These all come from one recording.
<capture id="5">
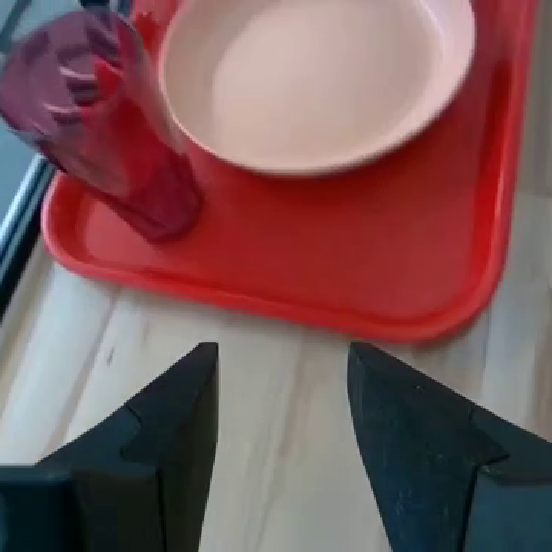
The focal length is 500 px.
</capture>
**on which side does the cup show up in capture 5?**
left

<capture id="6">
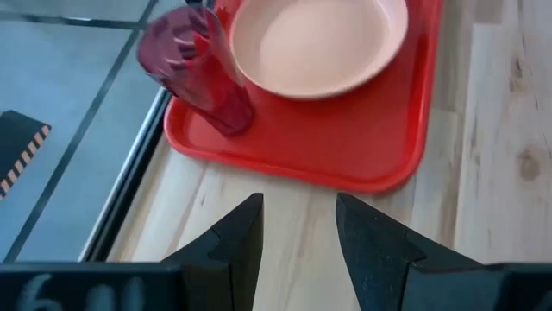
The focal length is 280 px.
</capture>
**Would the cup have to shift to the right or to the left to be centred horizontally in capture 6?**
right

